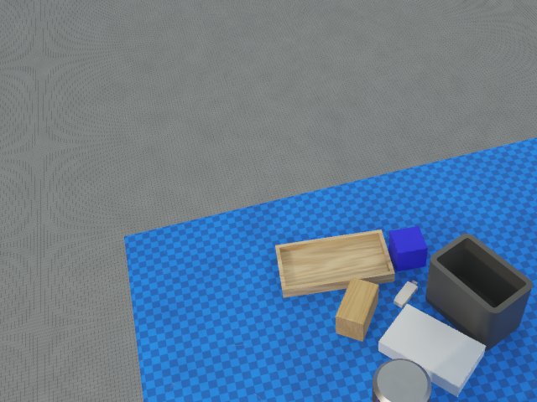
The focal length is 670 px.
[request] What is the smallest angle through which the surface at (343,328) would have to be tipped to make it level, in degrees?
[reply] 90°.
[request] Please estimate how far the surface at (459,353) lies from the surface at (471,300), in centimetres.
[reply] 6.4 centimeters.
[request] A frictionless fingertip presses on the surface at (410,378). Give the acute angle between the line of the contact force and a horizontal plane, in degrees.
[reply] 90°.
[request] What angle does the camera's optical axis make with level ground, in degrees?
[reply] 46°.
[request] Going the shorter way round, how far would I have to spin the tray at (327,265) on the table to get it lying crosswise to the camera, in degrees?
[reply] 7°.
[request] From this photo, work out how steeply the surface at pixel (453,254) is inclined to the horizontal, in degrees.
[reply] 90°.
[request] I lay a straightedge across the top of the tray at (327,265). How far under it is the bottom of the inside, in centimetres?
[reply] 1.1 centimeters.
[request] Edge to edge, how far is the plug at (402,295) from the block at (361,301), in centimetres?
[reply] 1.9 centimeters.
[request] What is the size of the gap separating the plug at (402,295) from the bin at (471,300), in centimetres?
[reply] 1.2 centimeters.
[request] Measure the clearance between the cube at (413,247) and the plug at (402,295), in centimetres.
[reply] 2.0 centimeters.
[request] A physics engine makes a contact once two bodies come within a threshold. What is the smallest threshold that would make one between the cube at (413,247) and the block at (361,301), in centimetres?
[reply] 5.4 centimeters.
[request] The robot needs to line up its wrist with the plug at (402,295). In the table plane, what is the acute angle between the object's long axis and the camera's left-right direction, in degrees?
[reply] 51°.
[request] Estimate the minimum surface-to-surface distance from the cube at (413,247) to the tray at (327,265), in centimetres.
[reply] 0.5 centimeters.
